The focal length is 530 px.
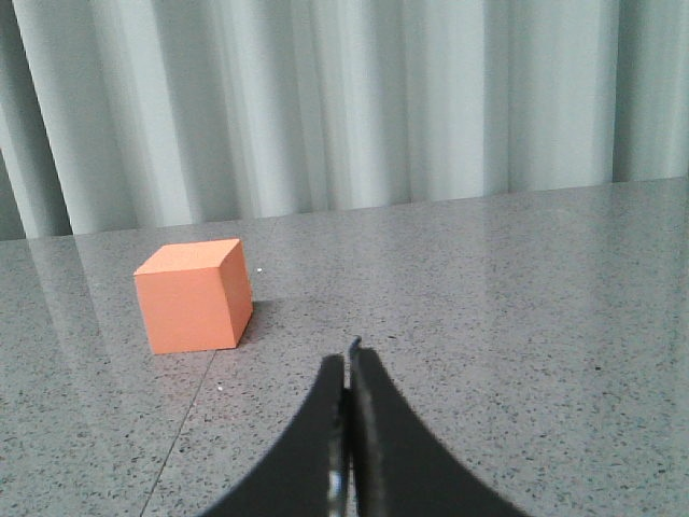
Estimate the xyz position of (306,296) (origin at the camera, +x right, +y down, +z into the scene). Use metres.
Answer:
(-0.029, 0.043, 0.447)

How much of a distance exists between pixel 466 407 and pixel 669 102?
0.572 metres

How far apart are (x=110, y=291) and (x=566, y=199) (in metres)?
0.525

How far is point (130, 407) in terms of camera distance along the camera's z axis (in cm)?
31.7

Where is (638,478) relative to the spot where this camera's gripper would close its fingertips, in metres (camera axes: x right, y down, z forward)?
(0.125, 0.068, 0.113)

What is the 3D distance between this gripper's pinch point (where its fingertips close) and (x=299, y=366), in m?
0.232

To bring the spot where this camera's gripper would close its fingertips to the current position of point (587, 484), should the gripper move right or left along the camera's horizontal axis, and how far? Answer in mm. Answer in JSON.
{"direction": "right", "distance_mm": 103}

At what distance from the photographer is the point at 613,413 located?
0.890ft

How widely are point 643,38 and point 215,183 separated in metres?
0.569

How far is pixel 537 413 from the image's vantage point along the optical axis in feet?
0.908

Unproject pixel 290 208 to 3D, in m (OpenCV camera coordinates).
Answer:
(-0.069, -0.051, 0.714)

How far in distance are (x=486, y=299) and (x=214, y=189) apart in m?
0.444

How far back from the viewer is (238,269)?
0.399 m

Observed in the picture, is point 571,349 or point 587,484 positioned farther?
point 571,349

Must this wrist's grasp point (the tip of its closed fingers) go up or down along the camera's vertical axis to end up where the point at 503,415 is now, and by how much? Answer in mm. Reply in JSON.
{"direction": "down", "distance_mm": 56}

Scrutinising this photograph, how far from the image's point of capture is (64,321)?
1.473ft

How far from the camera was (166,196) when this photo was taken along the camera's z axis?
28.03 inches

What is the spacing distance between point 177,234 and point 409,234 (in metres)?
0.298

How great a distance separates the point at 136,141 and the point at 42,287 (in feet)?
0.813

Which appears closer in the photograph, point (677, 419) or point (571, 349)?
point (677, 419)

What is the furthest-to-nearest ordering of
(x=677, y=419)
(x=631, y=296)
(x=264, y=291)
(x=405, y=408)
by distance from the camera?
(x=264, y=291)
(x=631, y=296)
(x=677, y=419)
(x=405, y=408)

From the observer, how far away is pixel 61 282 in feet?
1.779

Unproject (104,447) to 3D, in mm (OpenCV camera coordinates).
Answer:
(-125, 107, 284)

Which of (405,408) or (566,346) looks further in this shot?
(566,346)

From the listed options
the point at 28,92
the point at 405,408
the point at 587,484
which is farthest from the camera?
the point at 28,92

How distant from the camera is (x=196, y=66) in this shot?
2.226 ft

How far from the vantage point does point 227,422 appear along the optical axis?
0.294 m
